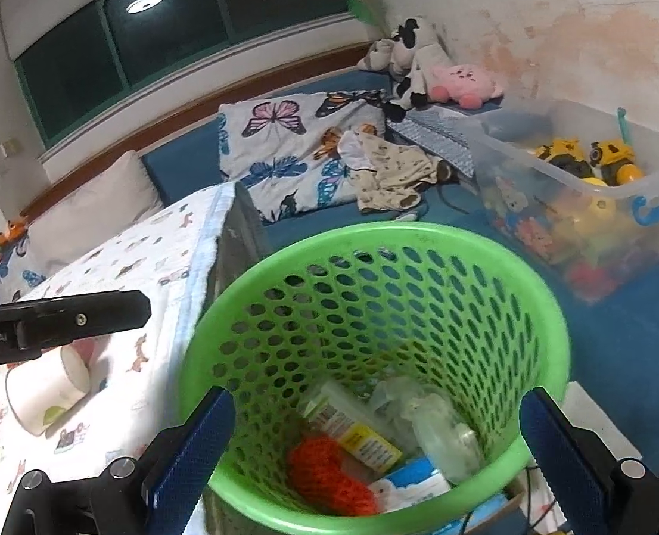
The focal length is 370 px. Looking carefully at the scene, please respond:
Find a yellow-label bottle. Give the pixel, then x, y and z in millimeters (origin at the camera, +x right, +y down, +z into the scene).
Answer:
(351, 426), at (18, 151, 328)

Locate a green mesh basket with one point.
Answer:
(267, 274)

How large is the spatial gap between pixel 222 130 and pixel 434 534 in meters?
1.29

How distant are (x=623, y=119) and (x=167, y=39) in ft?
7.18

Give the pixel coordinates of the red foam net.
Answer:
(330, 473)

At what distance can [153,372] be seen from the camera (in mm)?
288

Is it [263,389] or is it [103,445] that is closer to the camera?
[103,445]

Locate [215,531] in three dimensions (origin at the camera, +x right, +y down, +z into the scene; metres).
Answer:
(-0.071, 0.148, 0.163)

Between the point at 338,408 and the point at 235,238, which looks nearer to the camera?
the point at 338,408

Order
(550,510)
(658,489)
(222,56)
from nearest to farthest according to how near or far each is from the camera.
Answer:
(658,489) < (550,510) < (222,56)

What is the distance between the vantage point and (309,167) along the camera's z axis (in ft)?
3.81

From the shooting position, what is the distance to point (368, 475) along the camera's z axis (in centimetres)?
32.5

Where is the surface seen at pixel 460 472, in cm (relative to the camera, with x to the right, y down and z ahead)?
(11.0, 18.0, 27.1)

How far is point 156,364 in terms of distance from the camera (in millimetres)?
295

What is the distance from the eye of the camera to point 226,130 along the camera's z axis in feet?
3.96

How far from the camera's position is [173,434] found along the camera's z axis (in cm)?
8.5

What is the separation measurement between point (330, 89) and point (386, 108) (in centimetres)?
23.9

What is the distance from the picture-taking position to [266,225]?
1162mm

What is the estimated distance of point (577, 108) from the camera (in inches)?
25.55

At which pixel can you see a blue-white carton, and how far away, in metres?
(413,485), 0.262 metres

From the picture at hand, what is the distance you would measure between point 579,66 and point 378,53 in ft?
2.61

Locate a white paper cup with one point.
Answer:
[50, 390]
